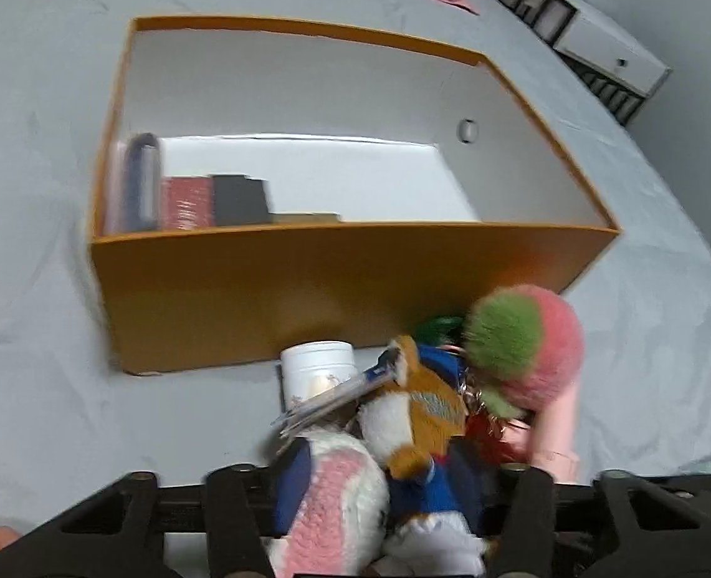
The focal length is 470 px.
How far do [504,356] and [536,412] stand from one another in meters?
0.062

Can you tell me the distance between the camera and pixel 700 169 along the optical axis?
1194 mm

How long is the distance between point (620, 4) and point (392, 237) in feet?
6.159

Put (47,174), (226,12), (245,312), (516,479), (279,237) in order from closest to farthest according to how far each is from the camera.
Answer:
(516,479) < (279,237) < (245,312) < (47,174) < (226,12)

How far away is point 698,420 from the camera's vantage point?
1.207 feet

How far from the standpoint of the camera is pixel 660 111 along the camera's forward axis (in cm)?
129.7

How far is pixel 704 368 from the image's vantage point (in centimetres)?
42.7

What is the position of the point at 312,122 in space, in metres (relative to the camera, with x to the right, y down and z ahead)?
(-0.040, -0.151, 0.402)

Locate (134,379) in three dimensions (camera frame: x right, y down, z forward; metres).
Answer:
(-0.129, 0.049, 0.245)

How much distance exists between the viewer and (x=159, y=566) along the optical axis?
0.057 meters

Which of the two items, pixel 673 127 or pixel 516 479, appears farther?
pixel 673 127

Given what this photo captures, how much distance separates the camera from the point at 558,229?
0.245m

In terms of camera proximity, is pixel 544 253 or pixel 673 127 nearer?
pixel 544 253

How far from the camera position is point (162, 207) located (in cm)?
19.7

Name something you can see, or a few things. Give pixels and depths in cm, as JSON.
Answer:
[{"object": "orange box", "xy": [318, 289], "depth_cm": 22.9}, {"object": "white cabinet", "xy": [598, 39], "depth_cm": 109.0}, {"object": "pink tube", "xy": [558, 419], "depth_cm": 27.3}, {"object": "white jar", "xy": [318, 367], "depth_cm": 25.7}]

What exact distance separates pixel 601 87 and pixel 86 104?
145.9 cm

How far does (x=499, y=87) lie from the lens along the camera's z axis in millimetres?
365

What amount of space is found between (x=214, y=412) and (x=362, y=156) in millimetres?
274
